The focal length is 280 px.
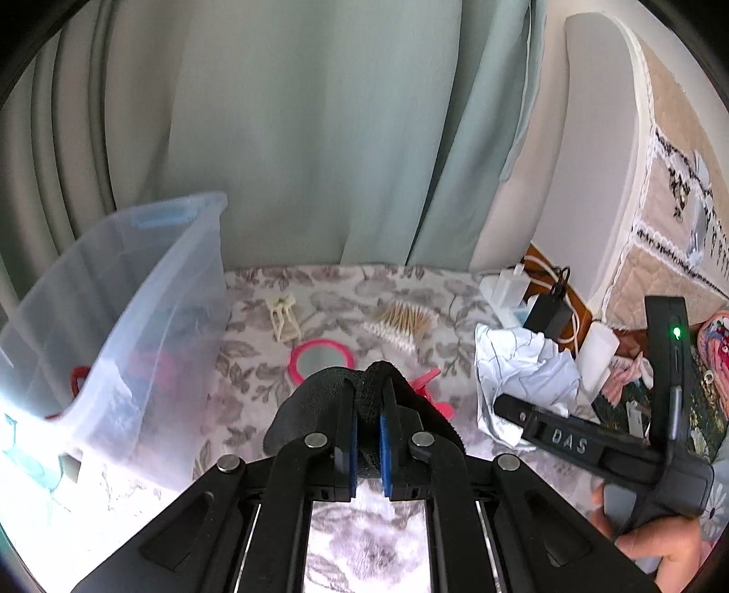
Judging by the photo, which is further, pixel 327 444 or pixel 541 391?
pixel 541 391

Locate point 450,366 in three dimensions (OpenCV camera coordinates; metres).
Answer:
(0.106, 0.064, 0.321)

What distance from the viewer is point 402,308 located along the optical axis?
1.185 ft

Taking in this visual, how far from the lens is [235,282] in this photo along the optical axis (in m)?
0.409

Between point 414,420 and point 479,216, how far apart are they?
42.5cm

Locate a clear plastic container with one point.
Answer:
(137, 319)

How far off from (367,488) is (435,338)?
0.209 meters

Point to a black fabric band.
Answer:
(319, 392)

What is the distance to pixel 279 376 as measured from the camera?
292 mm

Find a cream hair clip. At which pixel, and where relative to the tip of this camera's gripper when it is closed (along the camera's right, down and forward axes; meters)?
(285,315), offset (-0.099, -0.033, 0.220)

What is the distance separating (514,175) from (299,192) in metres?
0.349

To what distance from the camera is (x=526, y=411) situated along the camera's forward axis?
15.6 cm

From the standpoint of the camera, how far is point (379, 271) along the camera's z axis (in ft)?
1.457

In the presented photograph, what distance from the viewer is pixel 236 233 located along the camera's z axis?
0.367 m

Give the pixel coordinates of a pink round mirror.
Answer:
(321, 361)

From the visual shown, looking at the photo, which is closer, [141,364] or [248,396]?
[141,364]

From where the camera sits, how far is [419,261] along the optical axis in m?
0.457

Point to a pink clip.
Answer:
(444,410)

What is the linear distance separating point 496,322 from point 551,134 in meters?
0.337

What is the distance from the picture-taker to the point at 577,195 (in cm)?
29.1

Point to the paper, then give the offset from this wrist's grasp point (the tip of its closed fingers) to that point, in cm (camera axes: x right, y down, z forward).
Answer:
(524, 365), offset (12.8, 0.6, 6.1)

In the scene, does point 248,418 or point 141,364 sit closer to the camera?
point 141,364

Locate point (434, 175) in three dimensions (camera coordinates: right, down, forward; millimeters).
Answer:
(100, -192, 346)
